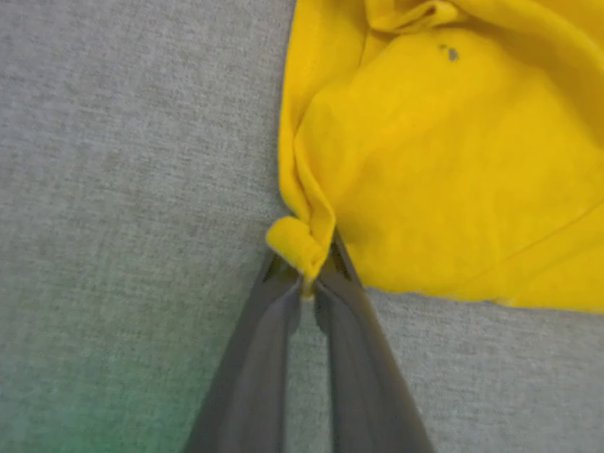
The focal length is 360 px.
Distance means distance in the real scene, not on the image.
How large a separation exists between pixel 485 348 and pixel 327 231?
0.060 metres

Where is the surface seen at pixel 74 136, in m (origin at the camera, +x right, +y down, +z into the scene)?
(-0.059, -0.023, 0.088)

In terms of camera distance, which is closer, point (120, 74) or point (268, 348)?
point (268, 348)

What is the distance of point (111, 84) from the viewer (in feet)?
0.302

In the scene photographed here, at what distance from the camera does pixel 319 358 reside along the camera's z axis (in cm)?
9.5

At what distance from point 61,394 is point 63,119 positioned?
68mm

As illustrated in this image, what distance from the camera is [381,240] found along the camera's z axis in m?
0.097

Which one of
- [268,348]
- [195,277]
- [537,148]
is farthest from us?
[537,148]

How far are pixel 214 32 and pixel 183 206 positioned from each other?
0.054 meters

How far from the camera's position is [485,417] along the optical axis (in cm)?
10.3

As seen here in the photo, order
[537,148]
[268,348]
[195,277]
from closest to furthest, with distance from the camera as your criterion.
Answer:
1. [268,348]
2. [195,277]
3. [537,148]

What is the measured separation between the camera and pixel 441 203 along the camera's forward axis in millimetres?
101

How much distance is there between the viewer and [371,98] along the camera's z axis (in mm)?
100

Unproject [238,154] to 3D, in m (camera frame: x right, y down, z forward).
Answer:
(-0.018, -0.020, 0.096)

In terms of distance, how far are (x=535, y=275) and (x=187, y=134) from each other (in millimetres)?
110

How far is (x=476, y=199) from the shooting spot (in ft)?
0.340

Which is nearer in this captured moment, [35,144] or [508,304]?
[35,144]

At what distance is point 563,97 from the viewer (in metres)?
0.116

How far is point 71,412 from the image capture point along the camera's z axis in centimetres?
8.0

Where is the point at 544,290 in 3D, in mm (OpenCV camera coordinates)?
(74, 19, 108)

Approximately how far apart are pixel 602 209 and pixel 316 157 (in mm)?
96

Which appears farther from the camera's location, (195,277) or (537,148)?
(537,148)

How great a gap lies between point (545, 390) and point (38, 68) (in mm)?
172
